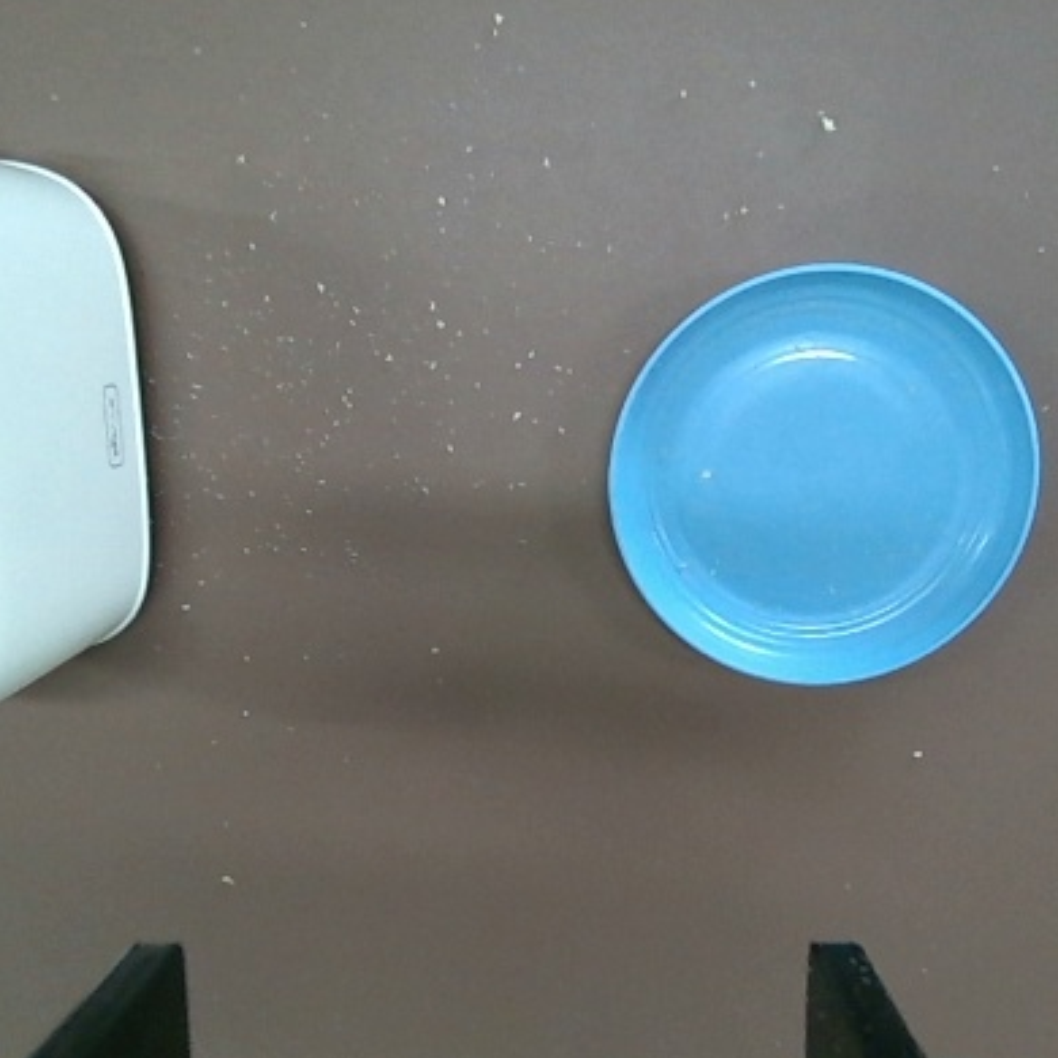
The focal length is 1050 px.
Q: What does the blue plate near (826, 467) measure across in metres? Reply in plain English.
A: 0.197 m wide.
